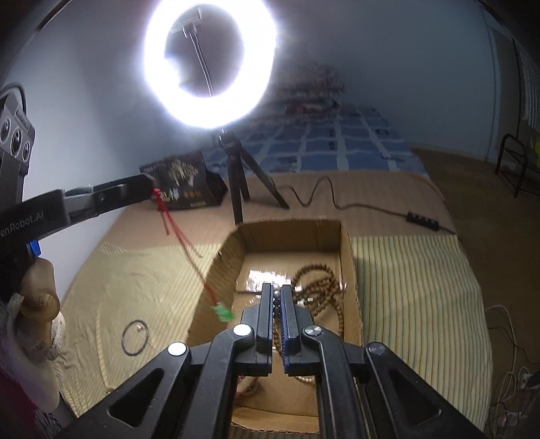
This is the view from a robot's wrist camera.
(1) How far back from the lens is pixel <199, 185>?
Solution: roughly 465 mm
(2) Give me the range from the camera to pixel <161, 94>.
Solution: roughly 280 mm
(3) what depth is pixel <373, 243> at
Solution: roughly 315 mm
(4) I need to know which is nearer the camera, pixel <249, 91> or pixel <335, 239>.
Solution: pixel <249, 91>
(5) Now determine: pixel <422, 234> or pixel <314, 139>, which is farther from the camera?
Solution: pixel <314, 139>
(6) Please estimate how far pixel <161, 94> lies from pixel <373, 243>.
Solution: roughly 466 mm
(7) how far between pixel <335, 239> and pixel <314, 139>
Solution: roughly 606 mm
